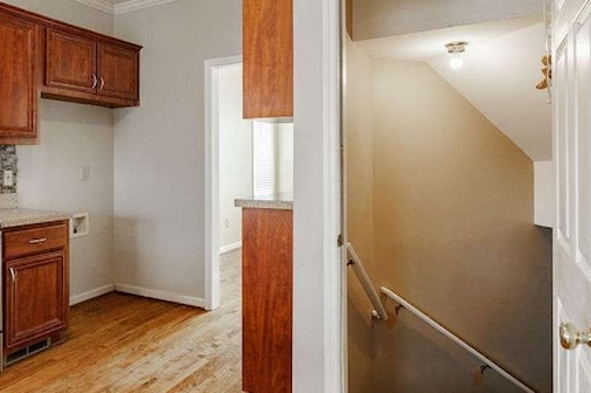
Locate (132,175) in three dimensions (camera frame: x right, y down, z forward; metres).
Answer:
(-1.47, -0.18, 4.13)

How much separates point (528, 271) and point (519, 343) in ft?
1.77

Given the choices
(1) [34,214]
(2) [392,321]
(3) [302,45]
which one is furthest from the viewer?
(2) [392,321]

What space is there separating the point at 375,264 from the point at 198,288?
146 cm

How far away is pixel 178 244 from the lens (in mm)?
4008

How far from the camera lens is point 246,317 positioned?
239cm

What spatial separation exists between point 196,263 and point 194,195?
1.89 ft

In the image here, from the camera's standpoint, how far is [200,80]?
3783 mm

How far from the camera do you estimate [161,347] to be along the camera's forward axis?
10.3 ft

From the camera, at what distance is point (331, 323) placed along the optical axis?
205 cm

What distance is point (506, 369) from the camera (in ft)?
12.6

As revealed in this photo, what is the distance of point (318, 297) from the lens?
6.87 ft

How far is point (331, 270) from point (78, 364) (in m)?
1.79

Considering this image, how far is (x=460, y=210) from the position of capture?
3700 millimetres

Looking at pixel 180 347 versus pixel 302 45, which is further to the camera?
pixel 180 347

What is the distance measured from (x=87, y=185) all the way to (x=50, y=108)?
0.74m

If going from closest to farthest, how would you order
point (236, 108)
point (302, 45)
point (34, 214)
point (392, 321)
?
1. point (302, 45)
2. point (34, 214)
3. point (392, 321)
4. point (236, 108)

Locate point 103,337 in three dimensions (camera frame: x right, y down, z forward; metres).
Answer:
(-1.33, 0.98, 3.25)

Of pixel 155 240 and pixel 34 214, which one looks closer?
pixel 34 214

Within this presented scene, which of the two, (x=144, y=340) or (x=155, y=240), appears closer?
(x=144, y=340)

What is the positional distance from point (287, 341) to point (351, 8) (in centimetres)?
186

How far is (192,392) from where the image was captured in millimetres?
2580

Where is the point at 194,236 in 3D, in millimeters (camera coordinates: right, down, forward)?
(-855, 331, 3950)
